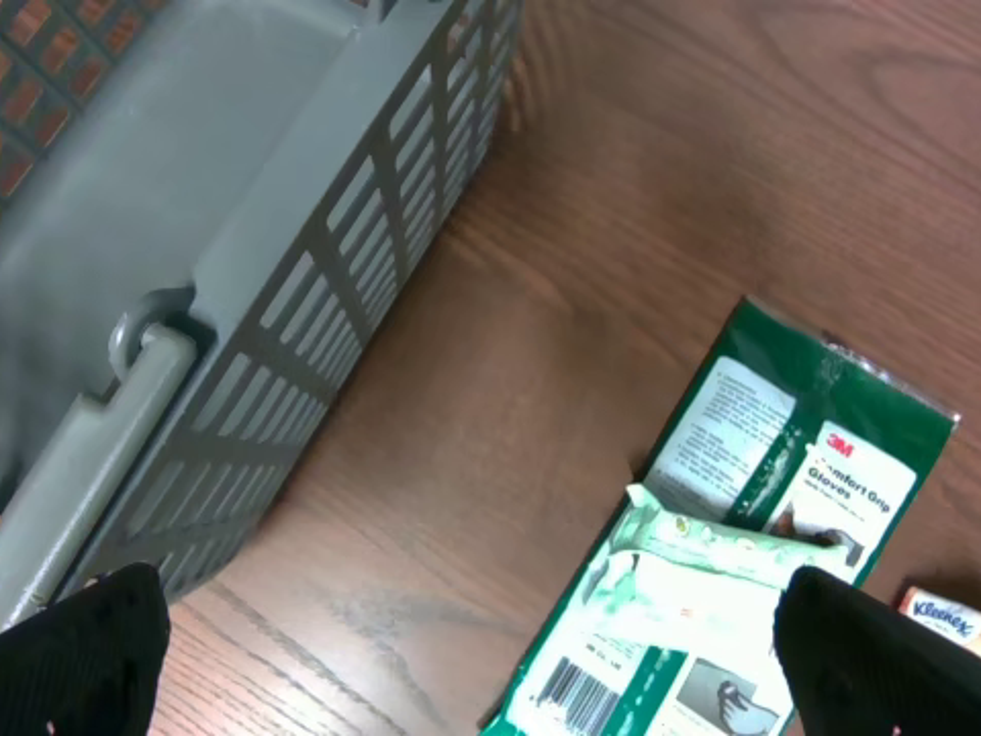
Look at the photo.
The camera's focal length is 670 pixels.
the green-and-white pack distance along gripper axis: 0.248 metres
the green-and-white pack left-right relation to gripper: right
TCP line-up move for the grey basket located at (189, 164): left by 0.173 metres; up by 0.005 metres
